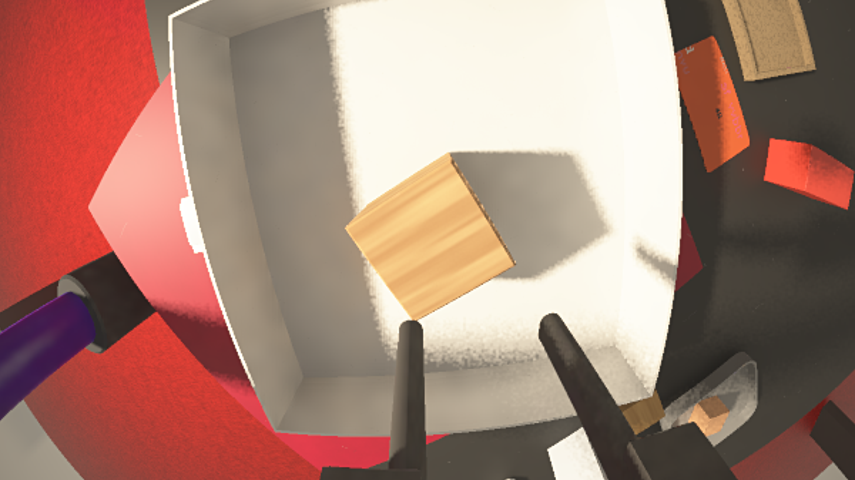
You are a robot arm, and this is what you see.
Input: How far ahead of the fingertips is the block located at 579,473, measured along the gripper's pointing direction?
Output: about 5.4 cm
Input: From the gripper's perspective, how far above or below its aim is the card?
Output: 9.6 cm up
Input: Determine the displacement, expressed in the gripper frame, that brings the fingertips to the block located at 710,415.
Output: 24.6 cm right, 16.5 cm down, 6.4 cm forward
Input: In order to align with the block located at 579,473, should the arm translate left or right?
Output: right
